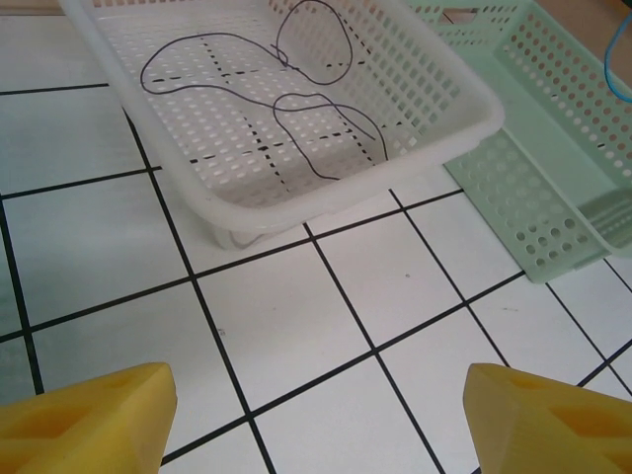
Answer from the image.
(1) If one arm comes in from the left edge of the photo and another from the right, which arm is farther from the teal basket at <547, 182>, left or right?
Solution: left
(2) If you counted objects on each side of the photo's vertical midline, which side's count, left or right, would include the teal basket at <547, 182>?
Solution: right
